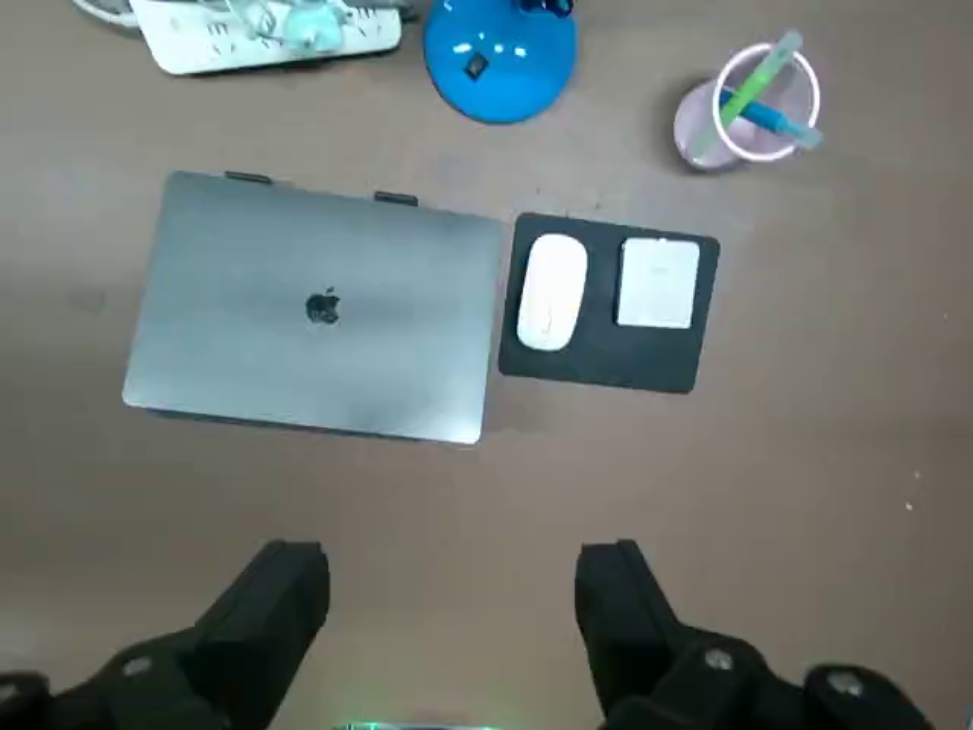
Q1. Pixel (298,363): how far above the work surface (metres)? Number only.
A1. 0.075

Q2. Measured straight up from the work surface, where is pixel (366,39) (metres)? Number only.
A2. 0.026

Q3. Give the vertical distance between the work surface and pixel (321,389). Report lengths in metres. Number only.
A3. 0.081

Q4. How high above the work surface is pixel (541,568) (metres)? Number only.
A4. 0.000

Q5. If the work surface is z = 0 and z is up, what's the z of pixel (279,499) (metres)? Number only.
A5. 0.000

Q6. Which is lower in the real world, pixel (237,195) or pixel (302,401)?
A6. pixel (237,195)

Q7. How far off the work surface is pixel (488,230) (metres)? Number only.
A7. 0.025

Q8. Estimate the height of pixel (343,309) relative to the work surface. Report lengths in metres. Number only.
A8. 0.058

